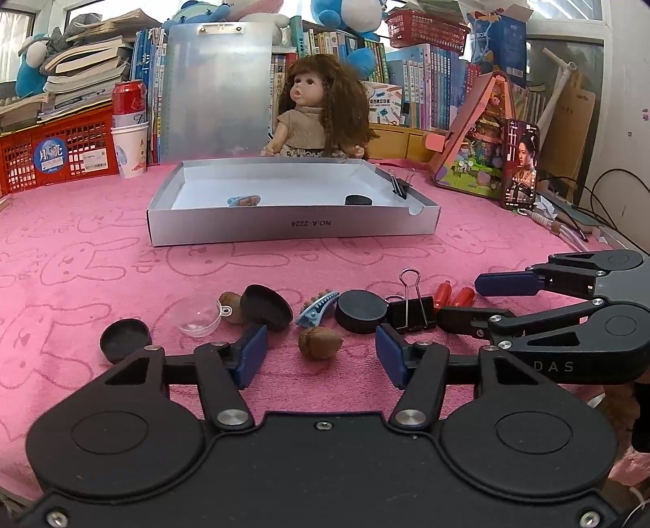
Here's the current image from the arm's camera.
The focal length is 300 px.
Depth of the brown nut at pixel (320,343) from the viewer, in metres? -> about 0.158 m
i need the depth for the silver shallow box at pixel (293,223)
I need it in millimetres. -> about 279 mm
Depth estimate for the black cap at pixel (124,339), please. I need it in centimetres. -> about 14.9 cm
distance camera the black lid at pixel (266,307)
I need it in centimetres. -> about 18.1 cm
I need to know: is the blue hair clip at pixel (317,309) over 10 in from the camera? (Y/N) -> N
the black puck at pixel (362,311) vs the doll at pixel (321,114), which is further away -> the doll
